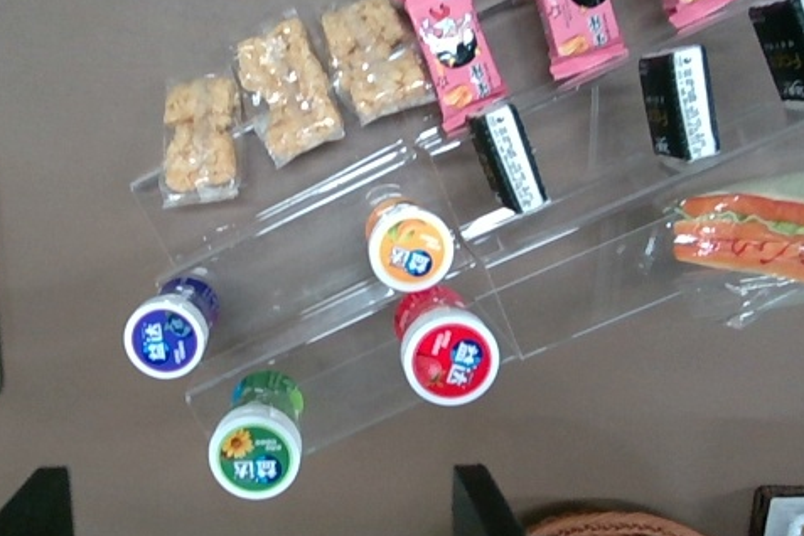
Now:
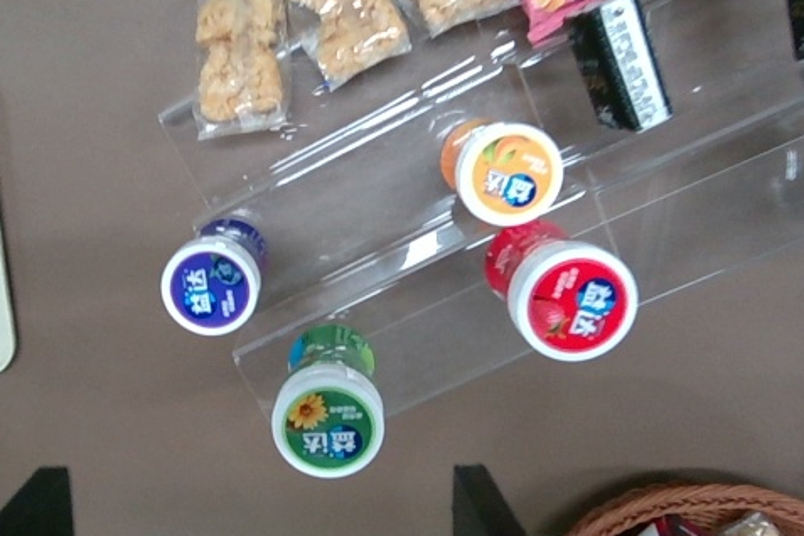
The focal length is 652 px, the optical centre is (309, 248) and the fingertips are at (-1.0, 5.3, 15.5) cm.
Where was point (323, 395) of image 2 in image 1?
[249, 430]
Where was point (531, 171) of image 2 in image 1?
[428, 247]
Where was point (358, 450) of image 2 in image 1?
[278, 476]
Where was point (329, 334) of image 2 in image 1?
[264, 379]
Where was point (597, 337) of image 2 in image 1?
[468, 386]
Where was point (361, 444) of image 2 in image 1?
[281, 471]
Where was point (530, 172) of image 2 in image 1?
[426, 249]
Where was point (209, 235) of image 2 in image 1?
[168, 292]
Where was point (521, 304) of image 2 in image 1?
[407, 358]
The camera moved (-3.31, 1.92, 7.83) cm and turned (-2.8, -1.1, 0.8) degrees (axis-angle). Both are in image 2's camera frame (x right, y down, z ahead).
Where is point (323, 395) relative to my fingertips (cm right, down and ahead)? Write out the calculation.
Same point in image 1: (249, 430)
Lens distortion: small
Without the rotation = (249, 430) rotated by (2.8, 1.1, -0.8) degrees = (265, 397)
Disparity in x = 265 - 323 = -58 px
Pixels from centre = 265 - 309 = -44 px
Depth = (focal length × move right - pixels from centre × move ahead) / disparity = (652 × (-3.31) - (-44) × 7.83) / (-58) = (-2158.12 - (-344.52)) / (-58) = -1813.6 / (-58) = 31.3 cm
Right of the camera = (x - centre x) × depth / focal length = (323 - 309) × 31.3 / 652 = 0.7 cm
Down from the camera = (y - centre y) × depth / focal length = (395 - 248) × 31.3 / 652 = 7.1 cm
From the fingertips = (right, down, depth) - fingertips = (0.7, 7.1, 31.3) - (-1.0, 5.3, 15.5) = (1.7, 1.8, 15.8) cm
Between the fingers? no
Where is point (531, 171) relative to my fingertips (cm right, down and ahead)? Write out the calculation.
Same point in image 1: (428, 247)
Lens distortion: small
Without the rotation = (428, 247) rotated by (2.8, 1.1, -0.8) degrees = (441, 213)
Disparity in x = 441 - 531 = -90 px
Pixels from centre = 441 - 309 = 132 px
Depth = (focal length × move right - pixels from centre × move ahead) / disparity = (652 × (-3.31) - 132 × 7.83) / (-90) = (-2158.12 - 1033.56) / (-90) = -3191.68 / (-90) = 35.5 cm
Right of the camera = (x - centre x) × depth / focal length = (531 - 309) × 35.5 / 652 = 12.1 cm
Down from the camera = (y - centre y) × depth / focal length = (171 - 248) × 35.5 / 652 = -4.2 cm
From the fingertips = (right, down, depth) - fingertips = (12.1, -4.2, 35.5) - (-1.0, 5.3, 15.5) = (13.1, -9.5, 20.0) cm
Between the fingers? no
